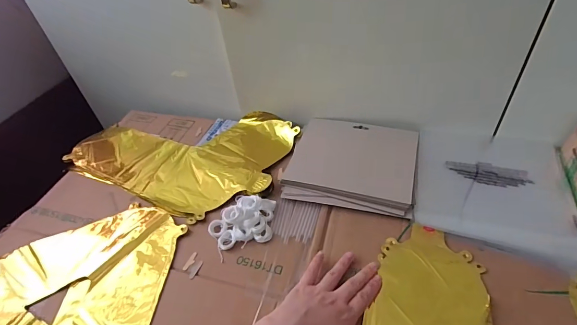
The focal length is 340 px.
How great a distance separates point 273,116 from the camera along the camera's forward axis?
0.659m

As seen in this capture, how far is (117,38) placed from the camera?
3.046 feet

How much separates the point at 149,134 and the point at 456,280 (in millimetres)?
587

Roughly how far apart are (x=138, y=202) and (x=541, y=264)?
1.878 ft

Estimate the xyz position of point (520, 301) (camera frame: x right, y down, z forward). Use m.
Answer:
(0.267, 0.160, 0.387)

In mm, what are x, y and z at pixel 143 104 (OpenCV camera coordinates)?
(-447, -177, 1033)

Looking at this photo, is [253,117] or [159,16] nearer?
[253,117]

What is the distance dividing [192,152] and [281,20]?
12.96 inches

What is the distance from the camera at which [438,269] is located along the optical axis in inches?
16.31

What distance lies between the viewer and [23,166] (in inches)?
34.27

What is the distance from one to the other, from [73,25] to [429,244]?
928 millimetres

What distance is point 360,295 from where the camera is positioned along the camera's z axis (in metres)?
0.390

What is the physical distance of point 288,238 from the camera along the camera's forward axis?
18.54 inches

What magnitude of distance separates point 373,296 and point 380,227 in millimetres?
104

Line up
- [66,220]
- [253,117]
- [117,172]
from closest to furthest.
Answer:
[66,220] < [117,172] < [253,117]

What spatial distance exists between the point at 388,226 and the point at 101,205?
1.493ft

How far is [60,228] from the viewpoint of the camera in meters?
0.525

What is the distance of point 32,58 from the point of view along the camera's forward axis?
3.591ft

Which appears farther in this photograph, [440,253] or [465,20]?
[465,20]

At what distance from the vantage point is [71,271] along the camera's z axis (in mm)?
458

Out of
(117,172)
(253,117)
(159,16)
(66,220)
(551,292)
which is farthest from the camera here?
(159,16)

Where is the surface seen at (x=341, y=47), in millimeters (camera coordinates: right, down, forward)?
(117, -252, 738)

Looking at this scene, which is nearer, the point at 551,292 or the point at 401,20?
the point at 551,292
